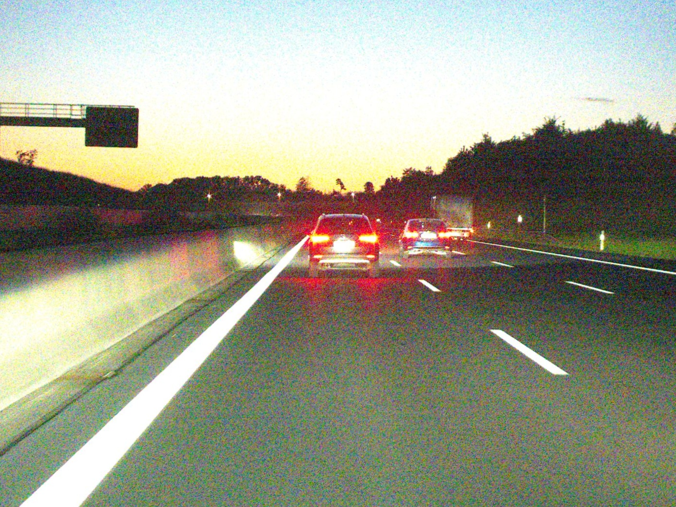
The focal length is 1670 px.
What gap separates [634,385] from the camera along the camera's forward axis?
15.2 meters

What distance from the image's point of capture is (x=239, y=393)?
14284 millimetres

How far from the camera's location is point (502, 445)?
11.2 meters

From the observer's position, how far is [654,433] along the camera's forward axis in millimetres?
11903

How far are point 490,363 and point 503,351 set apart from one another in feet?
5.01

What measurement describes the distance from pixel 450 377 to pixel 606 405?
2.53 m

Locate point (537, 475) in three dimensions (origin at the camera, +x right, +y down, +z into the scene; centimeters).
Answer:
(118, 131, 992)

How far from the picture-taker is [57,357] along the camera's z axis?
1546 centimetres

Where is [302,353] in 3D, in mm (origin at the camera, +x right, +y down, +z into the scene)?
(-384, 1096, 18439)

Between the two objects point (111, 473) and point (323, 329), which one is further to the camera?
point (323, 329)

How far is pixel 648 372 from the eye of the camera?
53.8 ft

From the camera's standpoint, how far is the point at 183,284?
28479 millimetres

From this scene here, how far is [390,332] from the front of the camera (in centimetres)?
2194

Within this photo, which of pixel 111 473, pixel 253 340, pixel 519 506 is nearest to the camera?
pixel 519 506

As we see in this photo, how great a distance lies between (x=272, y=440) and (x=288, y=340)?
8.68 meters

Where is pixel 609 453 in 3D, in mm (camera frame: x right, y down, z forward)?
(1772, 1299, 10950)

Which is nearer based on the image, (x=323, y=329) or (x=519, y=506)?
(x=519, y=506)

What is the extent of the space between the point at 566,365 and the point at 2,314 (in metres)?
6.12

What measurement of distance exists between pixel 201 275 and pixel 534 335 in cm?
1199

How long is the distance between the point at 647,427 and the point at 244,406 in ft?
10.5

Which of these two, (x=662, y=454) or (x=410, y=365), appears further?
(x=410, y=365)

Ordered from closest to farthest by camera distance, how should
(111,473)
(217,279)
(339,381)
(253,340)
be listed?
(111,473)
(339,381)
(253,340)
(217,279)

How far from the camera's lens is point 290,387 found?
14.9 m
